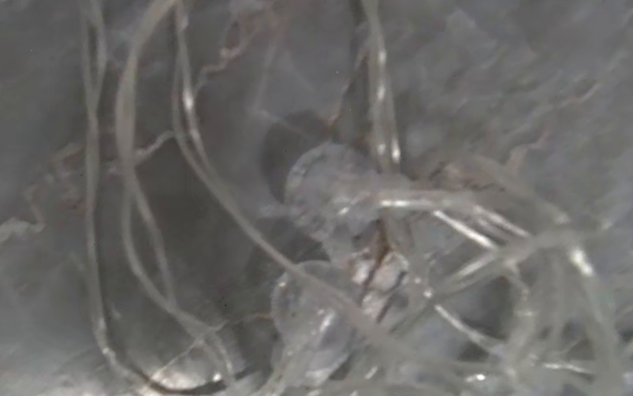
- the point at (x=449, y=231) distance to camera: 4.5 inches
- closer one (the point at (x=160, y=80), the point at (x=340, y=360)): the point at (x=160, y=80)
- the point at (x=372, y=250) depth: 4.4 inches
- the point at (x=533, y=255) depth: 4.8 inches
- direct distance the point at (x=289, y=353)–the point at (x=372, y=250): 1.1 inches
